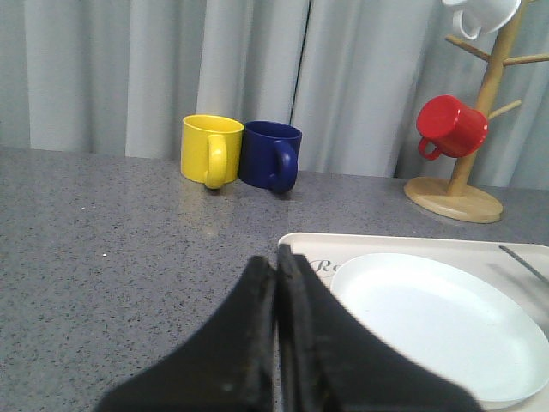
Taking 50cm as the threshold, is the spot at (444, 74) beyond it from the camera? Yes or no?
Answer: yes
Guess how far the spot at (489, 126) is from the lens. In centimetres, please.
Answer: 75.1cm
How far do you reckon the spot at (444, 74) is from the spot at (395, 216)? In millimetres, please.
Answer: 274mm
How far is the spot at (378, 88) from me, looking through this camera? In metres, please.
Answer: 0.683m
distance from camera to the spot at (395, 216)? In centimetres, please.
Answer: 60.0cm
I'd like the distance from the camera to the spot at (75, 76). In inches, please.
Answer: 24.5in
